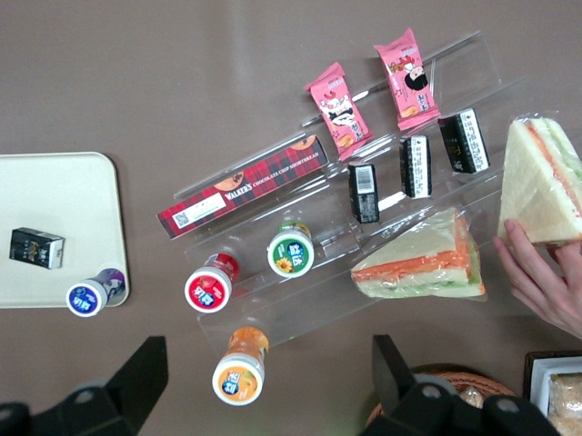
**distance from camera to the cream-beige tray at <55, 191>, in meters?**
It's 0.580 meters away.

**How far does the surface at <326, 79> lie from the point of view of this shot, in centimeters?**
It's 47.8 centimeters away.

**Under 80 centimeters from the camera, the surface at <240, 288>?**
Yes

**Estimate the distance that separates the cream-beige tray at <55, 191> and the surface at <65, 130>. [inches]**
My estimate is 4.1 inches.

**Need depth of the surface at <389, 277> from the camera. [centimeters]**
It's roughly 38.3 centimeters from the lens.

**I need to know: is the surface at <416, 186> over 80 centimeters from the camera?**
No

